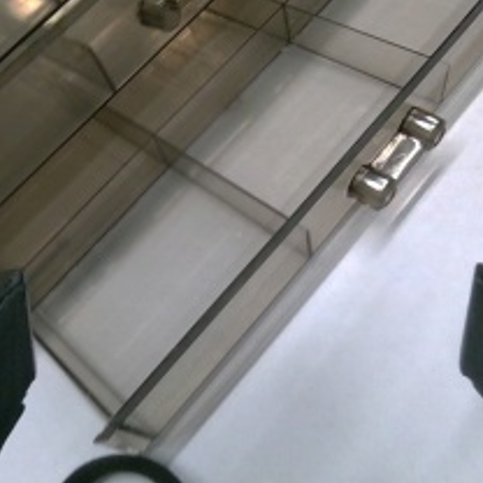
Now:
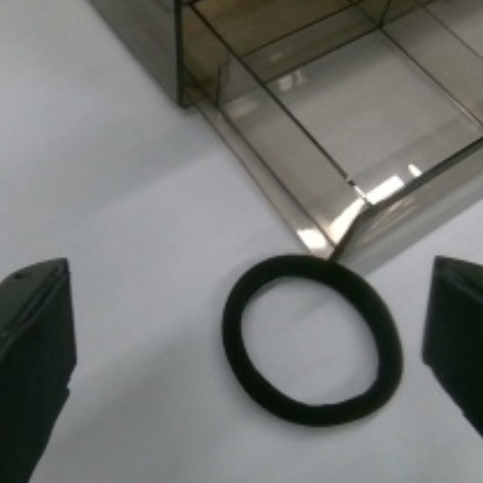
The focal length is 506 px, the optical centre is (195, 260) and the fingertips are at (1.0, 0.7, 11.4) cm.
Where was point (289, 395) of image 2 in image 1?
out of view
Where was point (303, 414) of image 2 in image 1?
out of view
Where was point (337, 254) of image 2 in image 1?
[149, 446]
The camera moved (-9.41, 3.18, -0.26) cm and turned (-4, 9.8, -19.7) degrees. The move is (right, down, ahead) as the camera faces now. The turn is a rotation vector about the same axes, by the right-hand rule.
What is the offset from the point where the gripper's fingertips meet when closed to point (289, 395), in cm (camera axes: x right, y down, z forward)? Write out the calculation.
Match in image 1: out of view, so can't triangulate
Estimated depth ~ 13.0 cm
Right of the camera = (x - centre x) * depth / focal length = (289 - 195) * 13.0 / 506 = 2.4 cm
Down from the camera = (y - centre y) * depth / focal length = (395 - 260) * 13.0 / 506 = 3.5 cm
Offset = (right, down, depth) - fingertips = (2.4, 3.5, 13.0) - (1.0, 0.7, 11.4) = (1.4, 2.8, 1.6) cm
If I closed now, would that point be between the fingertips? no
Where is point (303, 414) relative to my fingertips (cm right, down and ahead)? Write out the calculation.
Match in image 1: out of view, so can't triangulate
Estimated depth ~ 12.6 cm
Right of the camera = (x - centre x) * depth / focal length = (303 - 195) * 12.6 / 506 = 2.7 cm
Down from the camera = (y - centre y) * depth / focal length = (414 - 260) * 12.6 / 506 = 3.8 cm
Offset = (right, down, depth) - fingertips = (2.7, 3.8, 12.6) - (1.0, 0.7, 11.4) = (1.7, 3.1, 1.2) cm
If I closed now, would that point be between the fingertips? no
